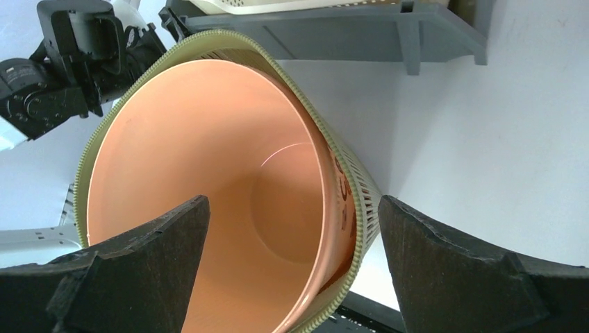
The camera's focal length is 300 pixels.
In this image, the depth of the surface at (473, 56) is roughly 43.2 cm.
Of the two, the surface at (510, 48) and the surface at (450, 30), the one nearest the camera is the surface at (450, 30).
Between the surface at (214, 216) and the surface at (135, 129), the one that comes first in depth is the surface at (135, 129).
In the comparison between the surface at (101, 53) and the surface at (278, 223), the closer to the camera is the surface at (101, 53).
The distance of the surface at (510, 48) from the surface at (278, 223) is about 41.5 cm.
